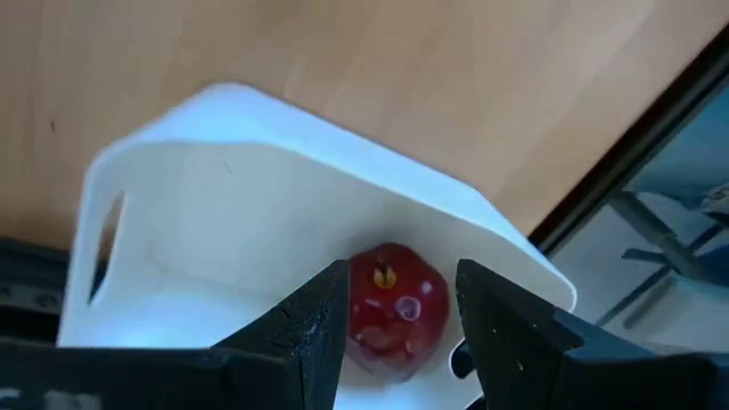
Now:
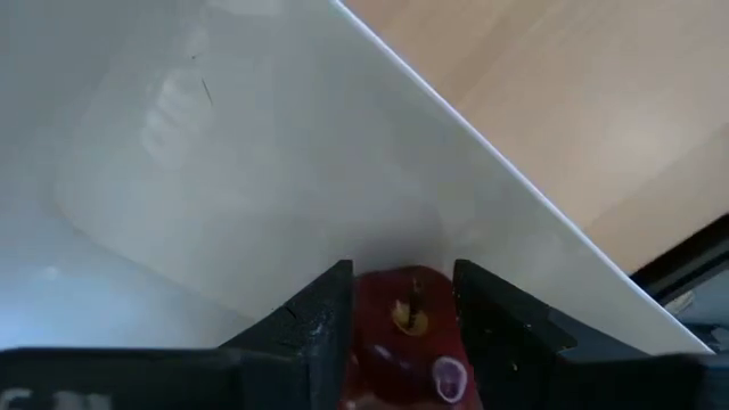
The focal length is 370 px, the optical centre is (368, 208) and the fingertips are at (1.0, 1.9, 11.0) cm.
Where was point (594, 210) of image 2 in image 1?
[506, 169]
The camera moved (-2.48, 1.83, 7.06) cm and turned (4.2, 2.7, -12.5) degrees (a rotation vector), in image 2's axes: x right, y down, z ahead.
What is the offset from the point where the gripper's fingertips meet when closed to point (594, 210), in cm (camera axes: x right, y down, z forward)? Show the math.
In image 1: (506, 169)
Lens distortion: small
Without the rotation = (506, 169) rotated by (-4.2, -2.7, 12.5) degrees = (488, 225)
Disparity in x = 488 - 594 = -106 px
Pixels from centre = 488 - 368 = 120 px
Depth = (focal length * move right - pixels from centre * move ahead) / disparity = (370 * (-2.48) - 120 * 7.06) / (-106) = (-917.6 - 847.2) / (-106) = -1764.8 / (-106) = 16.6 cm
Right of the camera = (x - centre x) * depth / focal length = (594 - 368) * 16.6 / 370 = 10.1 cm
Down from the camera = (y - centre y) * depth / focal length = (210 - 208) * 16.6 / 370 = 0.1 cm
Offset = (right, down, depth) - fingertips = (10.1, 0.1, 16.6) - (1.0, 1.9, 11.0) = (9.1, -1.8, 5.6) cm
Is that point where the fingertips would close? no
